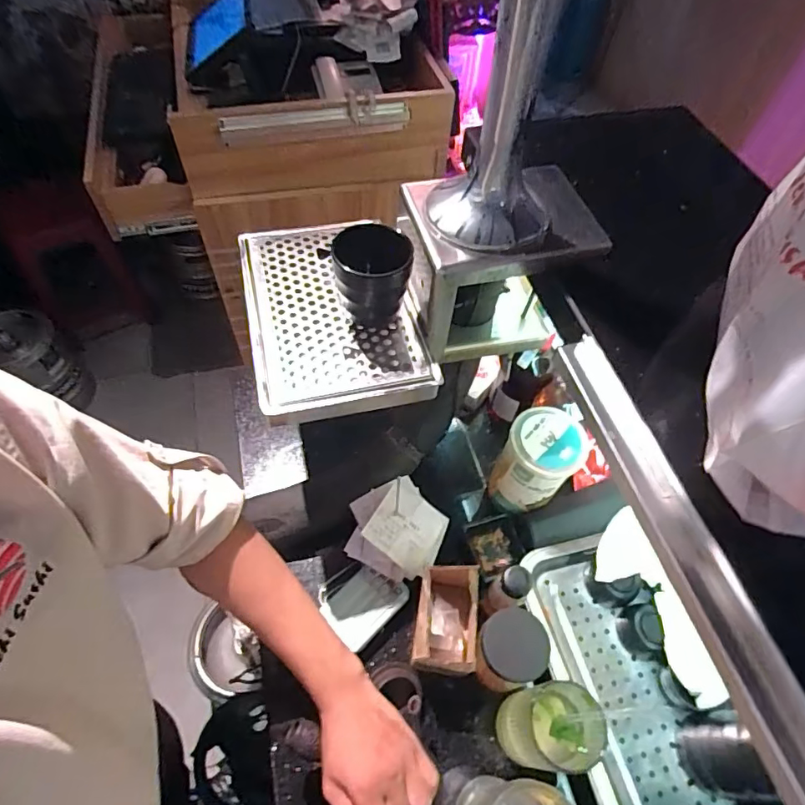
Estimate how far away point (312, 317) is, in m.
0.529
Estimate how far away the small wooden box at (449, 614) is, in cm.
58.6
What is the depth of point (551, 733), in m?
0.468
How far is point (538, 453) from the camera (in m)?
0.604
